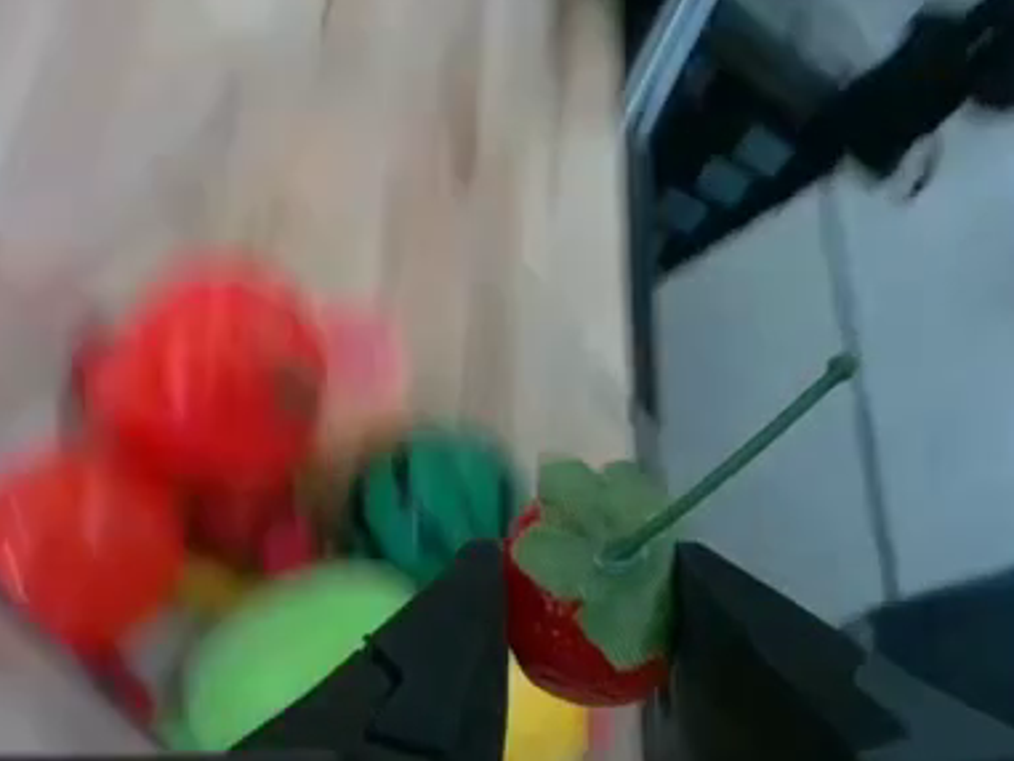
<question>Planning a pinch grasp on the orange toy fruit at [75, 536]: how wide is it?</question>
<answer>4.9 cm</answer>
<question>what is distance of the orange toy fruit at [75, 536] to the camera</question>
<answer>20.3 cm</answer>
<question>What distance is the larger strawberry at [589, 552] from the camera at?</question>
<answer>10.1 cm</answer>
